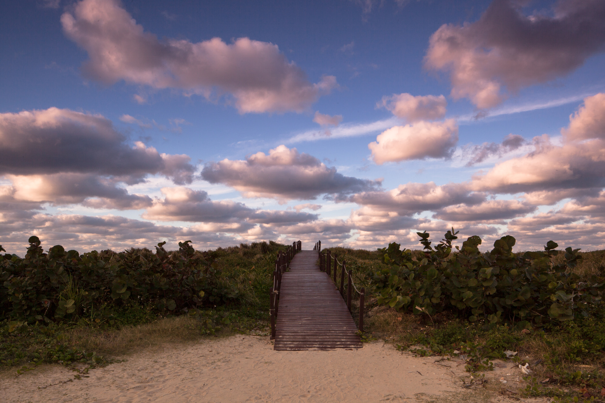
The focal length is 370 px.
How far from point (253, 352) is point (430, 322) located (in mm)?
4609

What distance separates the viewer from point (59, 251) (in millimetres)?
10594

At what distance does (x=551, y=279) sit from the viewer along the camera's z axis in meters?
8.63

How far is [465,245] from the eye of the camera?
9.52 metres

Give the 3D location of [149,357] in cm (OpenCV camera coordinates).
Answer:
(-346, 353, 829)

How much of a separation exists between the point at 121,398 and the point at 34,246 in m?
6.66

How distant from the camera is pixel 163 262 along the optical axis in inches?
455

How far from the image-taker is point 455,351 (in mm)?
8070

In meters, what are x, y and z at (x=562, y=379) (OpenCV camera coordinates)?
(4.43, 3.03, 6.26)

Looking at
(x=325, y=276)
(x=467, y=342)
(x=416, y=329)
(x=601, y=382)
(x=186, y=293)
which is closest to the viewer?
(x=601, y=382)

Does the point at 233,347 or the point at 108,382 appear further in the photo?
the point at 233,347

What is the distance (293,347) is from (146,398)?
3574 mm

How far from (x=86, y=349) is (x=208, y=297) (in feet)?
13.6

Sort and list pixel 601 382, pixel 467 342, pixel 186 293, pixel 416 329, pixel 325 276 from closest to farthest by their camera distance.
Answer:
pixel 601 382
pixel 467 342
pixel 416 329
pixel 186 293
pixel 325 276

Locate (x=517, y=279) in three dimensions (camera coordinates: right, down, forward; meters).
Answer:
(5.22, 1.90, 8.91)

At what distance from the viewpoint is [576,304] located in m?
8.25

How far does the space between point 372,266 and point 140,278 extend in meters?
9.76

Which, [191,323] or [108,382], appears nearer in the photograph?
[108,382]

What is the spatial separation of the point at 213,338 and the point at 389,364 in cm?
462

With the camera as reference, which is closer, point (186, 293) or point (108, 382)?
point (108, 382)

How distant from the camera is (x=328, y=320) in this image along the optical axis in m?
10.2

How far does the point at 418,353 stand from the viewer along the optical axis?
8.14 m

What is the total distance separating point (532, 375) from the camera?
6.61 m
